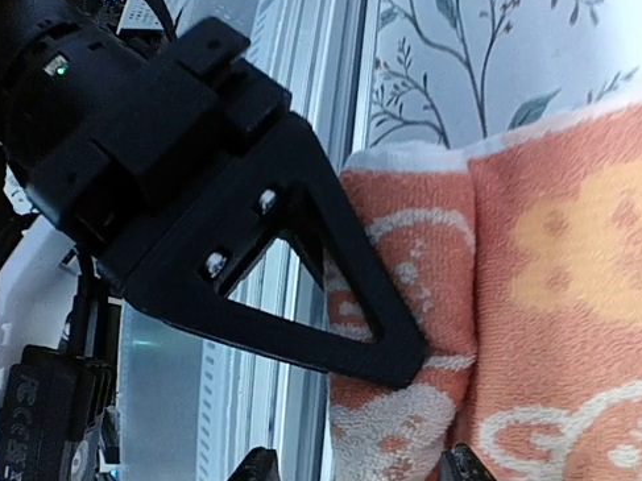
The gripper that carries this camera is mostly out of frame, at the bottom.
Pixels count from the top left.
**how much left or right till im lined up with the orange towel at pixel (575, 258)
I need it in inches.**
2.2 right

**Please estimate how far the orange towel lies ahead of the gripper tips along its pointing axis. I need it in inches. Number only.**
1.2

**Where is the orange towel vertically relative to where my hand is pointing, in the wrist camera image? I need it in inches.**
1.5 up

